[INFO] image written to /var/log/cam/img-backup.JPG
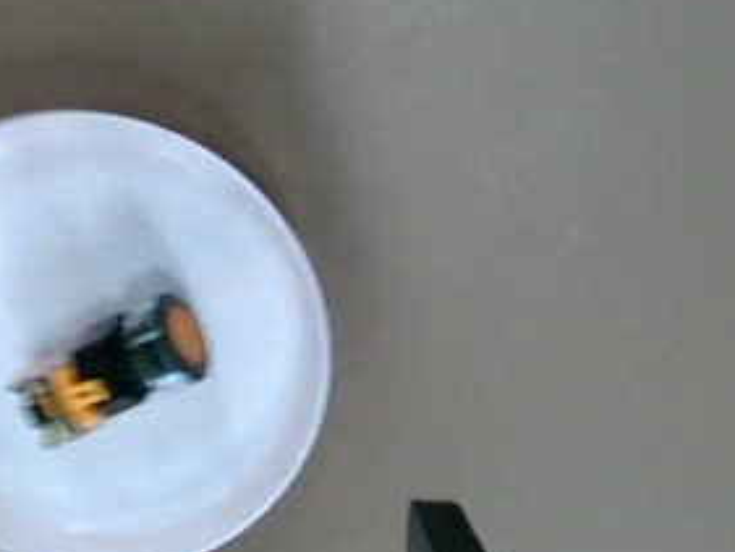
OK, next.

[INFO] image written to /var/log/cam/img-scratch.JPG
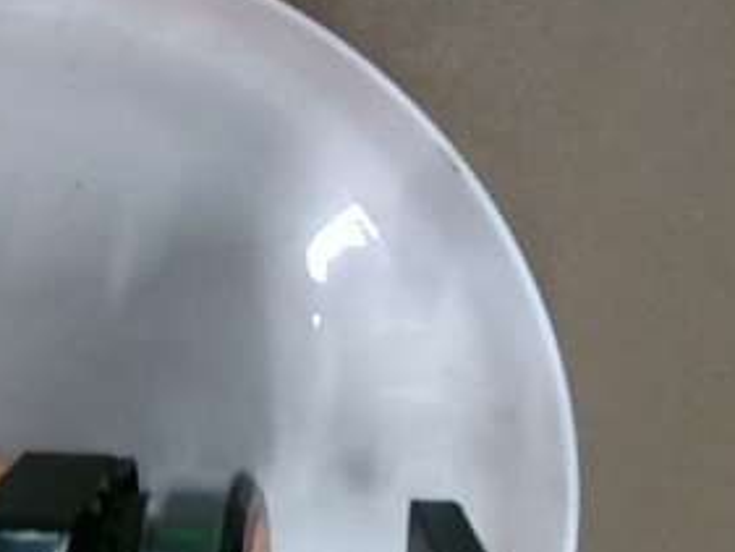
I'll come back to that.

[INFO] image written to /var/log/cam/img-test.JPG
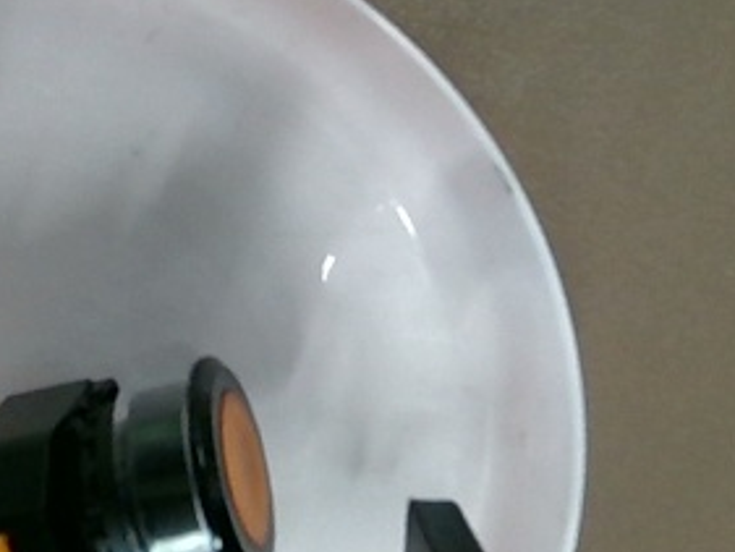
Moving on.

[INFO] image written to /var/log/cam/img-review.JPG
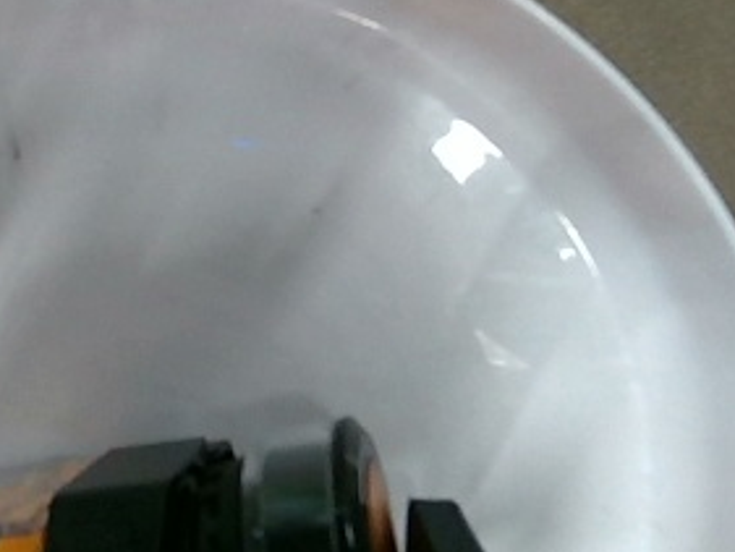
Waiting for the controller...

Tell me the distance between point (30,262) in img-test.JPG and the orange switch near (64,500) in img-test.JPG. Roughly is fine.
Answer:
Straight line: 0.04 meters.
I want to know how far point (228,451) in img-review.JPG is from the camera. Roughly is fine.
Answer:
The camera is 0.16 meters from point (228,451) in img-review.JPG.
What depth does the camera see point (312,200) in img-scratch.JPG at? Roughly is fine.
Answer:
It's roughly 0.17 meters from the lens.
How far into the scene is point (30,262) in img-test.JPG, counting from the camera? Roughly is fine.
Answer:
I'd say 0.17 meters.
